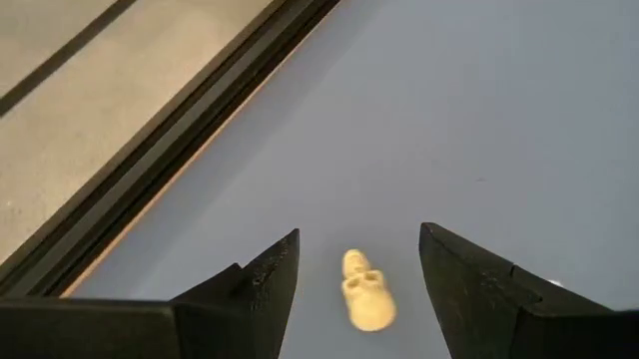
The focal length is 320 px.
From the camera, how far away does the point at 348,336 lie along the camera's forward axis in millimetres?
145

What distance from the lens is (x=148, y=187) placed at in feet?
0.537

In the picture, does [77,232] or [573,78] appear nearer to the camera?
[77,232]

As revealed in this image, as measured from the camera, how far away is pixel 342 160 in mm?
172

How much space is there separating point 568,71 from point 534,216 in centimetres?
9.3

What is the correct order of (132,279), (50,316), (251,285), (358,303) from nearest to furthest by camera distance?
(50,316)
(251,285)
(358,303)
(132,279)

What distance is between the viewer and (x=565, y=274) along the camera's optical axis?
15.0cm

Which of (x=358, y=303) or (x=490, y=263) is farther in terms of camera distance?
(x=358, y=303)

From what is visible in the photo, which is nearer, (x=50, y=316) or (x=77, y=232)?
(x=50, y=316)

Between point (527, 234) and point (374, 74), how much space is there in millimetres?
117

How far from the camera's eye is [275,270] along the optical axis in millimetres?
73

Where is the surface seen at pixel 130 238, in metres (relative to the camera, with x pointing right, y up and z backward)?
(-0.097, -0.028, -0.162)

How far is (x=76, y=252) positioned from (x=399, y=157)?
16.5 cm

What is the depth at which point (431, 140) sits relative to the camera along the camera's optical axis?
0.570 feet

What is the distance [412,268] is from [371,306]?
0.032m

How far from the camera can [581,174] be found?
0.541 feet

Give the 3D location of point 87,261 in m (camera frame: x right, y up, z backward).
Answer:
(-0.114, -0.038, -0.155)

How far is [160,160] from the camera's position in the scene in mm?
162

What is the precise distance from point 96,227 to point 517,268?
171mm

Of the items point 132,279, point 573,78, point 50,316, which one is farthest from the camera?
point 573,78

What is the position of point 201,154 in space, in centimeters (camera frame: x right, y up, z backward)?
(-6.6, 1.5, -17.5)

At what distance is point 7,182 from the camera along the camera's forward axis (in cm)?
40.4

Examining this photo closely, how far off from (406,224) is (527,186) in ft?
0.216
